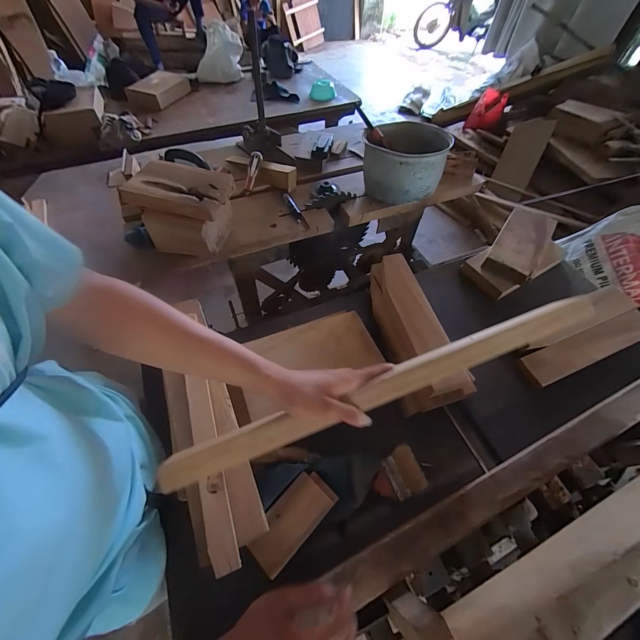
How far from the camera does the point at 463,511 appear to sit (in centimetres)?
48.4

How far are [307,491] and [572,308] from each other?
48.7cm

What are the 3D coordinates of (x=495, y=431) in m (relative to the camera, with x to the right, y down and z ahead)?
(0.347, 0.220, 0.602)

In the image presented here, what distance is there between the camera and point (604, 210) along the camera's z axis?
2002mm

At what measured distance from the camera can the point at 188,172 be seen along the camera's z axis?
2.295 feet

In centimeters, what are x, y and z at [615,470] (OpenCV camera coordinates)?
(58.4, 29.8, 60.1)

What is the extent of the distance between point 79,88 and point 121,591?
2234 mm

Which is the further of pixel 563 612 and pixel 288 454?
pixel 288 454

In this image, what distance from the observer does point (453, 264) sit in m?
0.873

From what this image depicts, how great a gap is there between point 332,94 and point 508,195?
4.843 ft

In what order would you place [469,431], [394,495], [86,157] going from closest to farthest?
[394,495]
[469,431]
[86,157]

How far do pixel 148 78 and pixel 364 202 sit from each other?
76.02 inches

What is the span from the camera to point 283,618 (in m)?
0.322

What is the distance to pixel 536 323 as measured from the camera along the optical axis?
42.9 centimetres

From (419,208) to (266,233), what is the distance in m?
0.488

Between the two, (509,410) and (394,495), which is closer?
(394,495)

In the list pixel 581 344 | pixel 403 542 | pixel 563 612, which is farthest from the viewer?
pixel 581 344

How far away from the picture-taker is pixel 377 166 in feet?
2.506

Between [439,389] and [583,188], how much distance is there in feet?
8.304

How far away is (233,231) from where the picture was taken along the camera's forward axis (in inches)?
30.81

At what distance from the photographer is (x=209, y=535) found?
40.1 centimetres

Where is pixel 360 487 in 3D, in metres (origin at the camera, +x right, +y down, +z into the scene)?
(0.066, 0.273, 0.496)

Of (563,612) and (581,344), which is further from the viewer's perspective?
(581,344)
